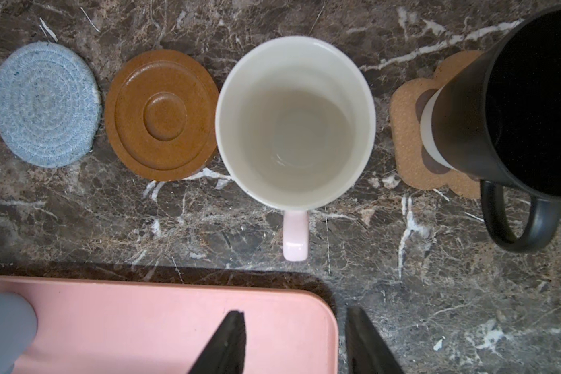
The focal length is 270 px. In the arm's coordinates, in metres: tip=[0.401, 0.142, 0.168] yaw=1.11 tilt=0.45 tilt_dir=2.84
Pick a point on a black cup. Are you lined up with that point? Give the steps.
Black cup: at (549, 122)
Spot straight below the gripper: (301, 262)
Offset right in the image ≈ 0.160 m
Offset up in the image ≈ 0.077 m
Image right, in the arm's axes = (cos(yaw), sin(yaw)) = (cos(1.11), sin(1.11)) = (0.445, 0.896)
Image up, in the arm's axes = (-sin(yaw), cos(yaw)) = (-0.896, 0.445)
Move = offset right · image right + offset up · image up = 0.160 · (0.445, 0.896) + 0.077 · (-0.896, 0.445) = (0.002, 0.178) m
Target = tip + move = (0.401, 0.142) + (0.002, 0.178) = (0.403, 0.320) m
Length of the move = √(0.002² + 0.178²) = 0.178 m
Lined up (within 0.02 m)? 0.178 ≥ 0.02, so no
